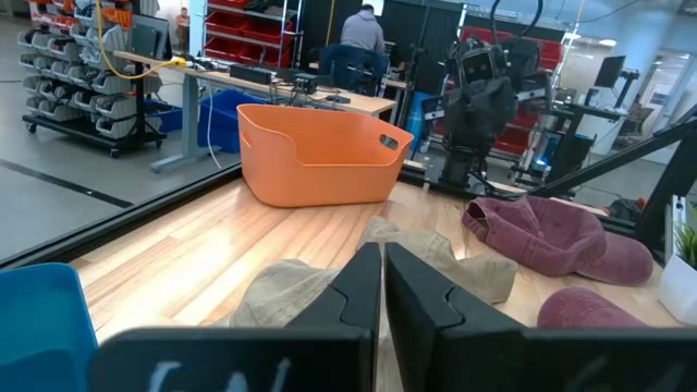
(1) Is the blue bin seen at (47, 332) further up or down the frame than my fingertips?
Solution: down
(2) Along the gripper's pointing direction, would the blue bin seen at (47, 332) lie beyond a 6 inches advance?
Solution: no
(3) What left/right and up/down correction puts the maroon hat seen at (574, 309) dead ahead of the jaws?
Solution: right 8.5 inches, then down 6.8 inches
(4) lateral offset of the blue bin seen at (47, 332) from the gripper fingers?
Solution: left 8.9 inches
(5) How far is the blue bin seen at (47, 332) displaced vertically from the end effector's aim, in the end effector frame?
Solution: down 4.6 inches
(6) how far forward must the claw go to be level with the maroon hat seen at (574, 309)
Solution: 7.9 inches
